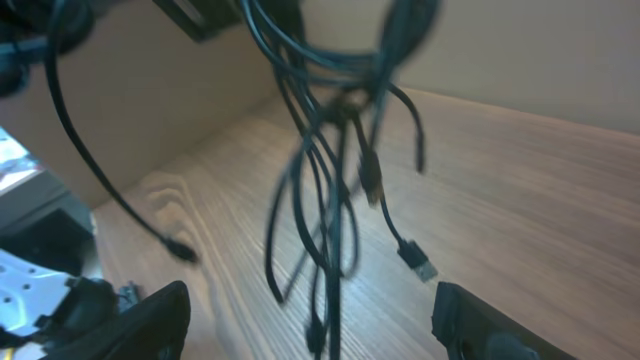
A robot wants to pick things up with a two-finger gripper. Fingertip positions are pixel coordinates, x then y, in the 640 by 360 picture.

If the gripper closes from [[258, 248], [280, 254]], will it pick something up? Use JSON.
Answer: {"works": true}

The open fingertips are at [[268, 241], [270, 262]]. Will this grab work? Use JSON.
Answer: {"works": false, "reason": "finger_hits_object"}

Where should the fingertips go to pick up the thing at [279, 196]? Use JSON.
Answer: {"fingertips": [[260, 241], [282, 236]]}

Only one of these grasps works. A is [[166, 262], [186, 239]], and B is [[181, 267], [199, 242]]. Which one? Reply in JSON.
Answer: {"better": "A", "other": "misses"}

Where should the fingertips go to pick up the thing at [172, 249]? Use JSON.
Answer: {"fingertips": [[166, 257], [181, 241]]}

